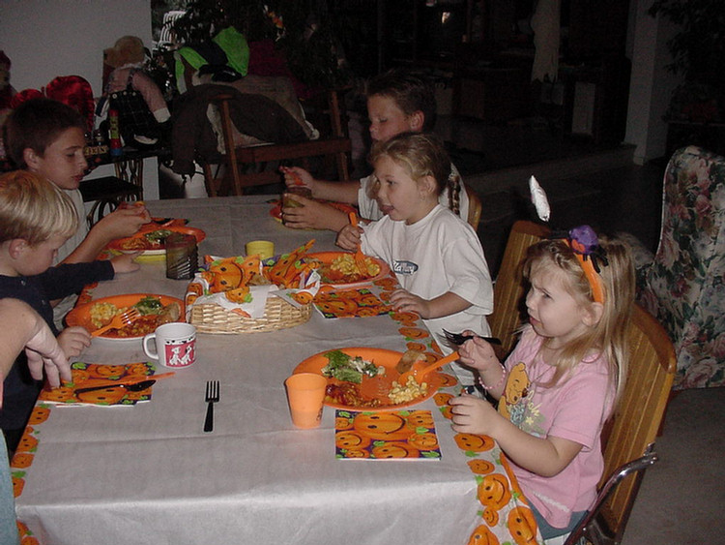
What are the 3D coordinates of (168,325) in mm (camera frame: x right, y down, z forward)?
(-394, 108, 1379)

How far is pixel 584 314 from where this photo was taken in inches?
52.9

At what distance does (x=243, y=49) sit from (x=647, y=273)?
9.47 feet

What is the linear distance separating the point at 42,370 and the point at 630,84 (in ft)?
23.0

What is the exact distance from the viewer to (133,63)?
14.4 ft

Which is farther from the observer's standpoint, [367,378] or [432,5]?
[432,5]

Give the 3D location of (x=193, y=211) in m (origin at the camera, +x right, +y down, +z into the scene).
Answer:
(-0.66, -0.24, 2.64)

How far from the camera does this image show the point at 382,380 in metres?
1.36

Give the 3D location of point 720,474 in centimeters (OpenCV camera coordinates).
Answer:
(128, 72, 242)

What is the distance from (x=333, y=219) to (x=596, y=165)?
5258mm

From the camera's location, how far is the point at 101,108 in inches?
169

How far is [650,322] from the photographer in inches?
53.1

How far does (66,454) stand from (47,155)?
5.07 feet

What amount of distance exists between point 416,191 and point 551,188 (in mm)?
4595

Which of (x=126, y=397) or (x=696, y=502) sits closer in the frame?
(x=126, y=397)

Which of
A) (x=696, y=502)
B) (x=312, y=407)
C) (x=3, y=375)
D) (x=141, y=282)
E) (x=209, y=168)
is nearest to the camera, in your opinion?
(x=3, y=375)

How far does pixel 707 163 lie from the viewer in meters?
2.48

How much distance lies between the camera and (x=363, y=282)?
1.88m

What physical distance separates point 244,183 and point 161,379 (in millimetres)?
2267

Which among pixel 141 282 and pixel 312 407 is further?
pixel 141 282

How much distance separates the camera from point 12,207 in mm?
1456

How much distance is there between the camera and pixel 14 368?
163 centimetres

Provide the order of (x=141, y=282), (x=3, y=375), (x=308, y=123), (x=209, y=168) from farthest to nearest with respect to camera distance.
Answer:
1. (x=308, y=123)
2. (x=209, y=168)
3. (x=141, y=282)
4. (x=3, y=375)
